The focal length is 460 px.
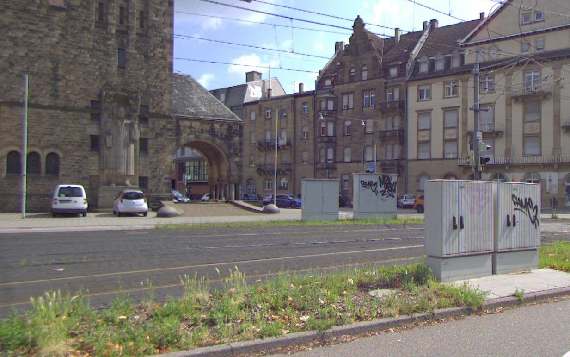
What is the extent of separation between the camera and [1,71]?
31624 mm

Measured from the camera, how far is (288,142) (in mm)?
69402

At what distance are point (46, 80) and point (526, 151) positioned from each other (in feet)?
144

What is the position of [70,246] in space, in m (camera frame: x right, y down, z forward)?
(-4.60, 1.42, 10.62)

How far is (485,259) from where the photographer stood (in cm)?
678

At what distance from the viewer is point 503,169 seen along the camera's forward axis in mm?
48173

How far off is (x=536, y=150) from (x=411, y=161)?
48.8ft

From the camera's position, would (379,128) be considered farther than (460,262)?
Yes

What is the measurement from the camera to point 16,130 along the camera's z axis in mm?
31881

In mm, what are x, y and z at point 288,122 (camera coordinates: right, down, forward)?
(748, -8161, 69472)

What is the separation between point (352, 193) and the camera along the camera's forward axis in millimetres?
20490

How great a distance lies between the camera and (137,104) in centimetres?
4020

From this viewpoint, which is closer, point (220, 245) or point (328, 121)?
point (220, 245)

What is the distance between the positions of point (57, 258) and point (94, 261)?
3.17ft

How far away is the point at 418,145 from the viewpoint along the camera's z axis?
55586 mm

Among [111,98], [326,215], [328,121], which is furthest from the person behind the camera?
[328,121]

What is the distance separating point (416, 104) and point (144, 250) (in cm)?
5086

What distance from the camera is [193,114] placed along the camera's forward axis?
36310mm

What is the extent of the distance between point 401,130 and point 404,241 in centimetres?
4769

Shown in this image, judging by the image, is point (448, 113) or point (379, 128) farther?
point (379, 128)

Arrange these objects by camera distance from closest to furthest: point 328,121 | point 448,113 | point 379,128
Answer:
point 448,113 < point 379,128 < point 328,121

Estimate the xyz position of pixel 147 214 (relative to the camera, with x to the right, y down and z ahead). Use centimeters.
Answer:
(-808, 204, 2850)

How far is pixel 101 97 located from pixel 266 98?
41.2 m
